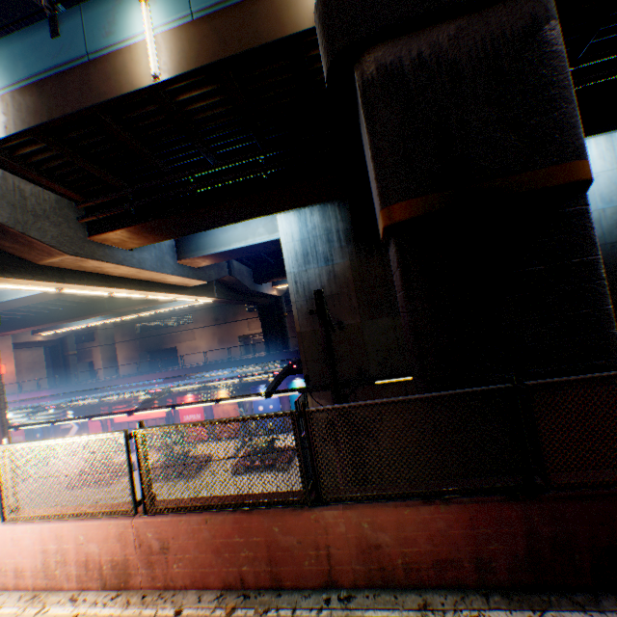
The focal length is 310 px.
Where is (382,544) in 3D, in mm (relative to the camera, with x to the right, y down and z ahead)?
(887, 2834, 3709)

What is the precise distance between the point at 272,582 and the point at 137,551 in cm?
199

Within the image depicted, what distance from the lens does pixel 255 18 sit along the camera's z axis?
21.8ft

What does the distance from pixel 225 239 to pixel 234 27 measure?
10.2m

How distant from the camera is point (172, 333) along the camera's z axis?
2092 inches

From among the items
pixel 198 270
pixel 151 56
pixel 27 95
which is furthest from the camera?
pixel 198 270

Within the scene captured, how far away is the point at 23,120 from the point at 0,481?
8402 mm

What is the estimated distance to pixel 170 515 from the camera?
4297 millimetres

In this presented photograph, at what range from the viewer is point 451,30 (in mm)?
5148

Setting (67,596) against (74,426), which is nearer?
(67,596)

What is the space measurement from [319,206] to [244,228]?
4065 millimetres

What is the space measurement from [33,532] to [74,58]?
9.99 metres

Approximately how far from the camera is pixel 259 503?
3996mm

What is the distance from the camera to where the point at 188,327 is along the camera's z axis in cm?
5256

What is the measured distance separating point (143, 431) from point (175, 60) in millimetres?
7849

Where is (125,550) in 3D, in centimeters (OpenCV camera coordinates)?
(-260, 344, 438)

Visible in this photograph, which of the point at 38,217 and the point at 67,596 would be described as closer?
the point at 67,596

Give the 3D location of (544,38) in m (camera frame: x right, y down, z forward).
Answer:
(3.74, -4.29, 4.90)

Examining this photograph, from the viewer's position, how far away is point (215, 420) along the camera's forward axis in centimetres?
407

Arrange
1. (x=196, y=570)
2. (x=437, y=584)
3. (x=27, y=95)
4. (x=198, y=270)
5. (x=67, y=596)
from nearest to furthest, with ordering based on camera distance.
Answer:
(x=437, y=584) → (x=196, y=570) → (x=67, y=596) → (x=27, y=95) → (x=198, y=270)

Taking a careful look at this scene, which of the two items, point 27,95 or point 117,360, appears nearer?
point 27,95

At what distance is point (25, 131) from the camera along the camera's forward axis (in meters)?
7.82

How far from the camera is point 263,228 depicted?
625 inches
